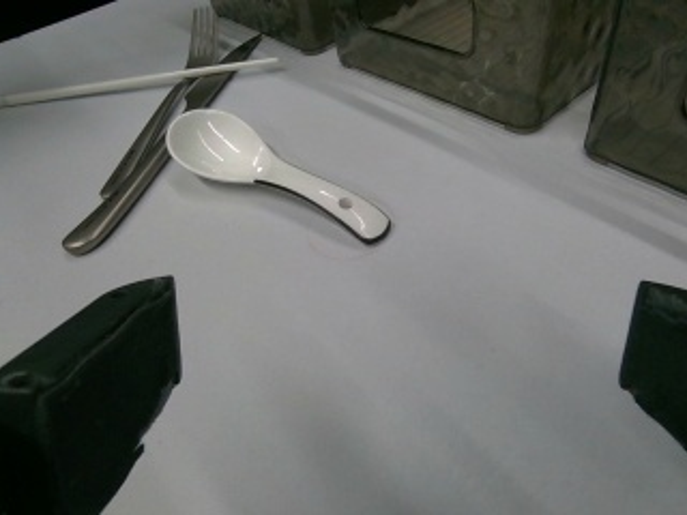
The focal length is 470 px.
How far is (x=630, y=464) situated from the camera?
12.2 cm

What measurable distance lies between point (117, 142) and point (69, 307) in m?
0.13

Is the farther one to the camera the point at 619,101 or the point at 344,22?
the point at 344,22

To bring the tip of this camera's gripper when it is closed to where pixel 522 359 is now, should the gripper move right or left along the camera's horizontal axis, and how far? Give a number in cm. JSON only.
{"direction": "right", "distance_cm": 4.7}

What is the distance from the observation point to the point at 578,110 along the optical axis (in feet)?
0.75

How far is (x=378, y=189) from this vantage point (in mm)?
217

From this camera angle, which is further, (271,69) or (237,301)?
(271,69)

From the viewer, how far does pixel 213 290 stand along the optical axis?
19.6 cm

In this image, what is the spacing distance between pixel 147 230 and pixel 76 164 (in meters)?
0.10

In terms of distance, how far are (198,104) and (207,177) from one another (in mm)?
95

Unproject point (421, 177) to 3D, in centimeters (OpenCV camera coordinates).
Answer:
(3.6, -3.8, 21.7)

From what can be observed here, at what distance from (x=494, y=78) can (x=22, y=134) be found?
1.026 feet

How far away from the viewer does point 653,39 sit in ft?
0.53

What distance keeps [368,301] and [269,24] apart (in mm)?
262

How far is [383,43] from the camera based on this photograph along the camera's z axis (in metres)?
0.27

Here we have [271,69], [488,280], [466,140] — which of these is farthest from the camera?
[271,69]

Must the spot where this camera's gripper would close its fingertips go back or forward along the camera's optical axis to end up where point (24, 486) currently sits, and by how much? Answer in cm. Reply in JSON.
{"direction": "back", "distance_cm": 5.7}

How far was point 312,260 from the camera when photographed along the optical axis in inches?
7.70

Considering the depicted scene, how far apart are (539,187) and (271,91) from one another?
184 millimetres

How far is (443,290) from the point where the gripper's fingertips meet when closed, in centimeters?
6.6

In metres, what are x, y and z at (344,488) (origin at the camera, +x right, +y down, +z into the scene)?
(0.000, 0.067, 0.134)

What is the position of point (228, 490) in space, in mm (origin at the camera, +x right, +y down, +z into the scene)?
(-35, 70, 141)

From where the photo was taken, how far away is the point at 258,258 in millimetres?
203

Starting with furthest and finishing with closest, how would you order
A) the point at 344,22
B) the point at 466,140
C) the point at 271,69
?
the point at 271,69, the point at 344,22, the point at 466,140

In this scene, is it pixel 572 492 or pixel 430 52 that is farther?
pixel 430 52

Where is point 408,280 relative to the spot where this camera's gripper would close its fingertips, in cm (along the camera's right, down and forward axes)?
(1.4, 0.2, 6.7)

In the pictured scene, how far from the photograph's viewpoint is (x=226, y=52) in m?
0.35
